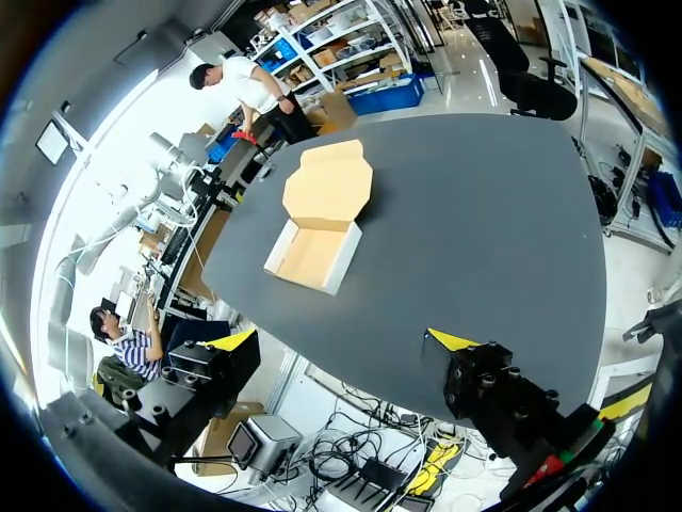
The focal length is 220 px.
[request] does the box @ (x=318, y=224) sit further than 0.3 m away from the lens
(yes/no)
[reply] Yes
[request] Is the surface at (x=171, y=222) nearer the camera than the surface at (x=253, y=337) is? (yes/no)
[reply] No
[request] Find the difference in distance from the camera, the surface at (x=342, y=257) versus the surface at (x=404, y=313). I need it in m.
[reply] 0.084 m
